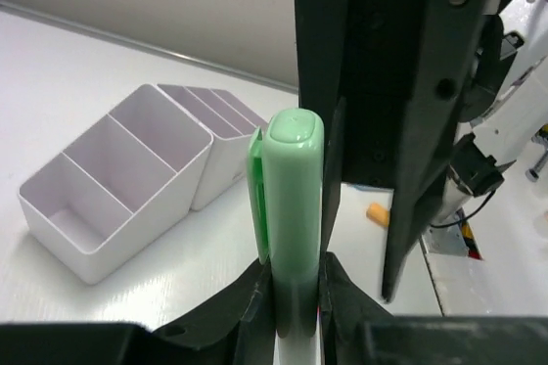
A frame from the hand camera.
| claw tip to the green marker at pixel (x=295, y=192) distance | 6.4 centimetres |
